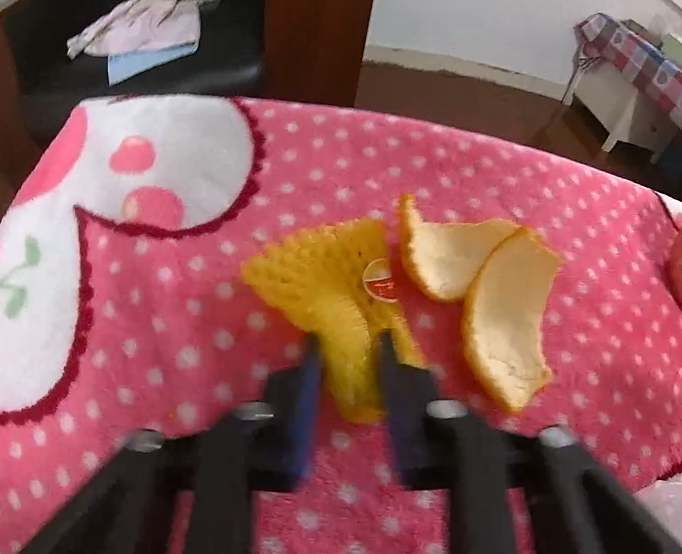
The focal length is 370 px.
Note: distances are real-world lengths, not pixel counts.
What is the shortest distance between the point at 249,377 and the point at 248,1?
3.258ft

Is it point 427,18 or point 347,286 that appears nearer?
point 347,286

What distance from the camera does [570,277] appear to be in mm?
171

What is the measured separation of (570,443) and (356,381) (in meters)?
0.068

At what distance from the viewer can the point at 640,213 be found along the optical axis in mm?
203

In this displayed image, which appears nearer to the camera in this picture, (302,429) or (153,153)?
(302,429)

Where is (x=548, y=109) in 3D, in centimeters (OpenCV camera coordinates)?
(95.2, -75.2, 134.7)

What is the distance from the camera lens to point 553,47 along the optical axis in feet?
3.930

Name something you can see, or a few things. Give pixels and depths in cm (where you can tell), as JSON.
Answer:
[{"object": "fluffy pink blanket", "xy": [146, 334], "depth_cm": 13.2}, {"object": "desk", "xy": [620, 382], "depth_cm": 14.1}, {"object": "small round sticker", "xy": [380, 280], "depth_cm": 14.0}, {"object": "yellow foam net", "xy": [330, 299]}]

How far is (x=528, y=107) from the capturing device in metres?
1.318

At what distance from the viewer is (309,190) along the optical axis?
17.9cm

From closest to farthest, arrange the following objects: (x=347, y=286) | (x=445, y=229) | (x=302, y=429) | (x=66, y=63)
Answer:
(x=302, y=429), (x=347, y=286), (x=445, y=229), (x=66, y=63)

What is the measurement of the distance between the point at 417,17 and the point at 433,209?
1.372m

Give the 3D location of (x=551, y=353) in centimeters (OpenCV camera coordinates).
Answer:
(9.7, 3.7, 14.7)

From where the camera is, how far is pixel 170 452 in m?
0.070

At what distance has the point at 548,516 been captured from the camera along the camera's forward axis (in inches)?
1.95

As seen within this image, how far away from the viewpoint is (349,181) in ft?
0.603
